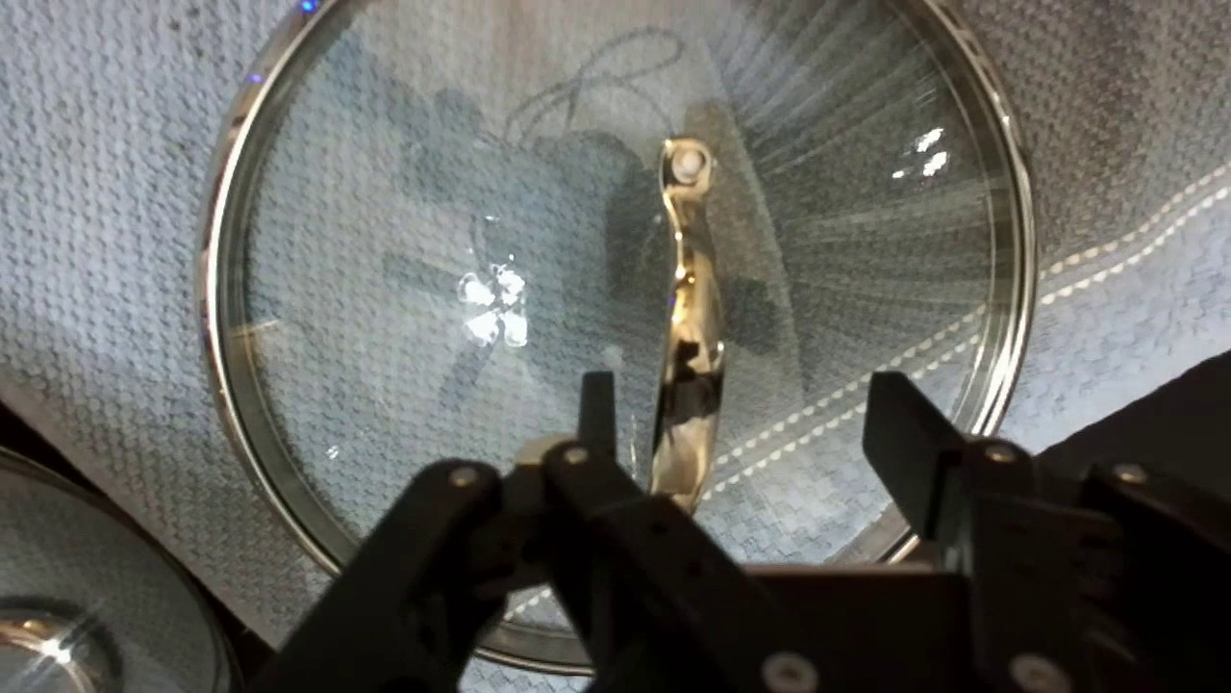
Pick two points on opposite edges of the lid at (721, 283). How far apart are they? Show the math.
Real size ≈ 25.3 cm
Endpoints: (202, 285), (1033, 282)
Size in pixels = √((1033 − 202)² + (285 − 282)²) = 831 px
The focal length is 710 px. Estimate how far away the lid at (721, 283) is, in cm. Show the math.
Distance = focal length × real size / size in pixels = 710 × 25.3 / 831 = 21.6 cm
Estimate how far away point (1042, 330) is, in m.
0.24
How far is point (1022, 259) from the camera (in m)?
0.23
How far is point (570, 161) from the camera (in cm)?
20.6
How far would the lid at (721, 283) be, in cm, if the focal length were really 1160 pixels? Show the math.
Distance = focal length × real size / size in pixels = 1160 × 25.3 / 831 = 35.3 cm
